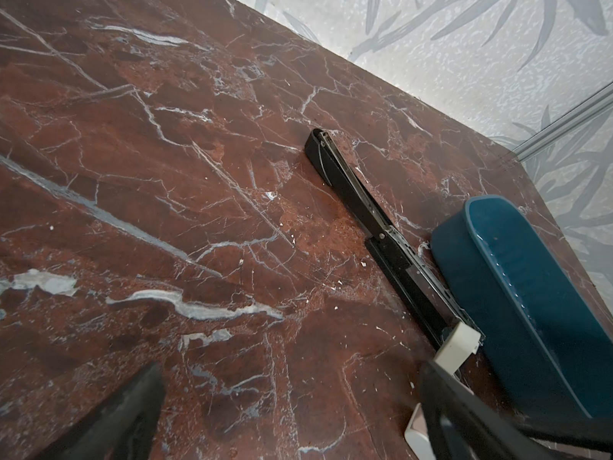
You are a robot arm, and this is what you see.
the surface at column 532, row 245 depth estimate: 38 centimetres
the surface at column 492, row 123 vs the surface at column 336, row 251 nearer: the surface at column 336, row 251
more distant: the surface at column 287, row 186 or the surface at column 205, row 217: the surface at column 287, row 186
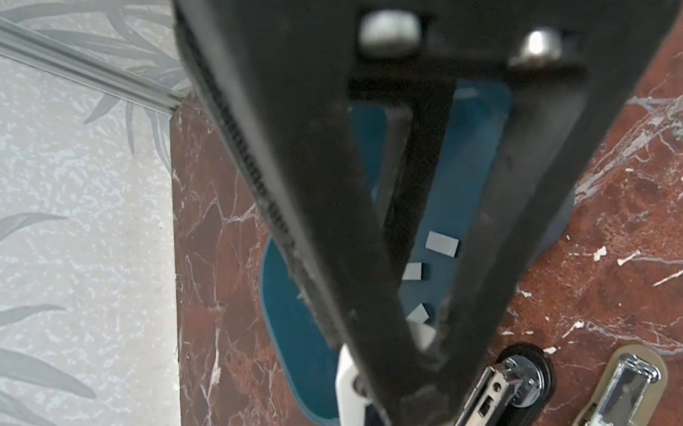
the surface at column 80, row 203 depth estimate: 66 centimetres
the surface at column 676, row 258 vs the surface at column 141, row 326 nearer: the surface at column 676, row 258
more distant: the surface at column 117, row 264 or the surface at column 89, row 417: the surface at column 117, row 264
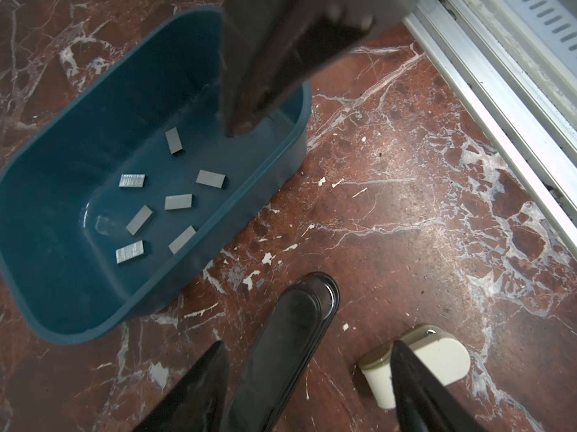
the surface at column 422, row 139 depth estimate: 21 centimetres
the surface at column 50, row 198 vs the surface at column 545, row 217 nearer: the surface at column 545, row 217
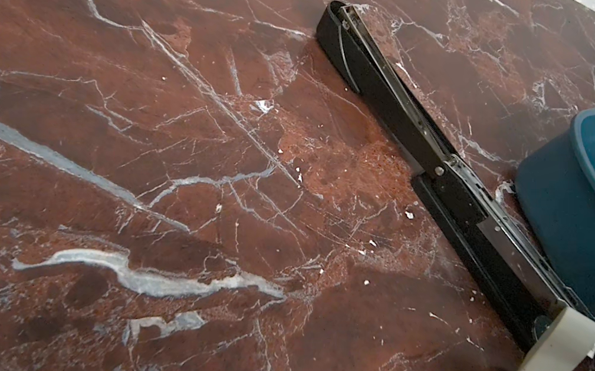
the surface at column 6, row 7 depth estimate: 21 centimetres
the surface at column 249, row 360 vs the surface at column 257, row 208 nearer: the surface at column 249, row 360
